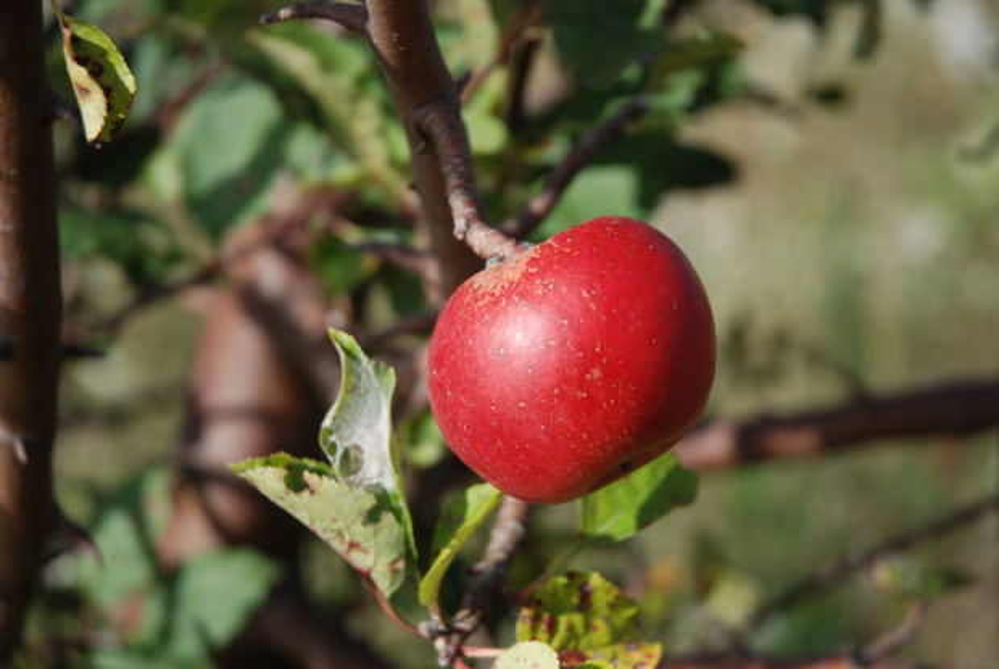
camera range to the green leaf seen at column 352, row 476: 410 millimeters
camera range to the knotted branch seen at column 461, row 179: 377 millimeters
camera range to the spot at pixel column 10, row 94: 382 millimeters
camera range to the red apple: 364 millimeters
